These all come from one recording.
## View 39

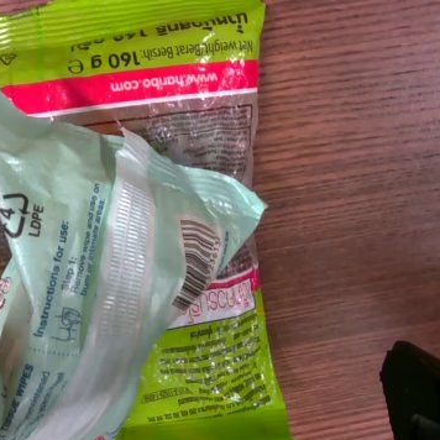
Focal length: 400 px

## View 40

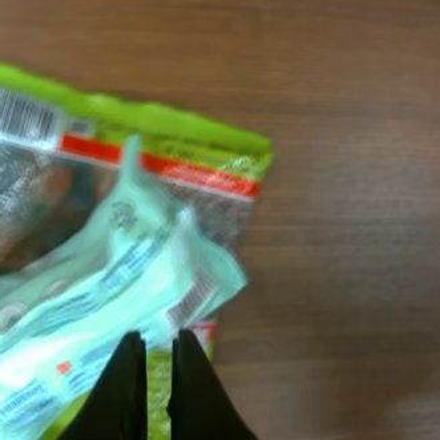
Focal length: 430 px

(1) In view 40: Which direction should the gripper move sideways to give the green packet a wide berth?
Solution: Right
